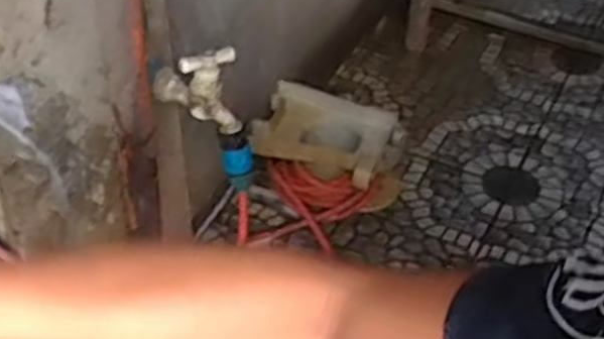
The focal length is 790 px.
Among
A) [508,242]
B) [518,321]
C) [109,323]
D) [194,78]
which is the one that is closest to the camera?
[518,321]

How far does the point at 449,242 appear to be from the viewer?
1.246 metres

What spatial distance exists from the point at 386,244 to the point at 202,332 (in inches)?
33.40

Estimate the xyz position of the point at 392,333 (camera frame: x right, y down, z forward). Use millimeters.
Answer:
(43, 79, 381)

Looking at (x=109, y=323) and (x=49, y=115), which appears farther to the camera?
(x=49, y=115)

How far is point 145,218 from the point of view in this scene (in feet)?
2.959

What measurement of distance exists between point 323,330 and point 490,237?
0.891 meters

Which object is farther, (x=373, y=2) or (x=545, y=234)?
(x=373, y=2)

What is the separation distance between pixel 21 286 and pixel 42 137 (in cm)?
41.0

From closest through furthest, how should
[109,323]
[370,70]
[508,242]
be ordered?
[109,323]
[508,242]
[370,70]

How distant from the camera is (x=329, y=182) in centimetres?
126.6

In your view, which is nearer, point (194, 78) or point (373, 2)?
point (194, 78)

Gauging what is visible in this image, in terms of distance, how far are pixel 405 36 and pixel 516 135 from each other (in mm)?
304

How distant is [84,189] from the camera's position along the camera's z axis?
87.9cm

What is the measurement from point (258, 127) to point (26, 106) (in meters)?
0.586

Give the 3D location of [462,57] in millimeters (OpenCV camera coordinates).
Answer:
(310, -218, 1574)

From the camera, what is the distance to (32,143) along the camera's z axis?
2.525 ft

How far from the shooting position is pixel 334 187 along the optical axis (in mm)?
1261

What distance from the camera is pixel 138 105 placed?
0.799 meters

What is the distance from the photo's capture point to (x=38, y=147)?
30.71 inches

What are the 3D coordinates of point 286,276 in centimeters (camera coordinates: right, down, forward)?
(-0.8, 5.6, 41.3)

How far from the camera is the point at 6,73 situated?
710 millimetres

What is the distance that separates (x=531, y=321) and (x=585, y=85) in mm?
1284
